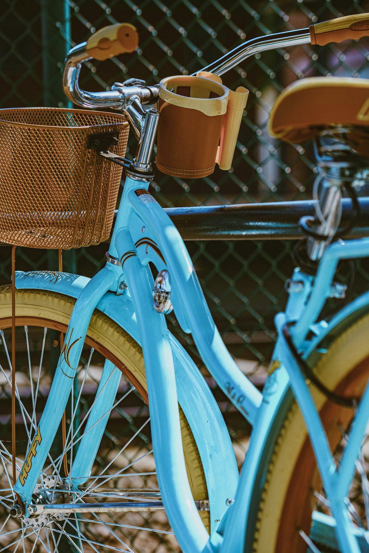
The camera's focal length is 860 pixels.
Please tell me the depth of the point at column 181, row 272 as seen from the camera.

117.0 centimetres

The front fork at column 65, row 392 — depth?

135.6 centimetres

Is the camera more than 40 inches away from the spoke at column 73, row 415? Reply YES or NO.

YES

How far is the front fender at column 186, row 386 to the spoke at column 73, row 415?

28.0 centimetres

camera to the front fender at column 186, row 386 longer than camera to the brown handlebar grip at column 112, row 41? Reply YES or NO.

YES

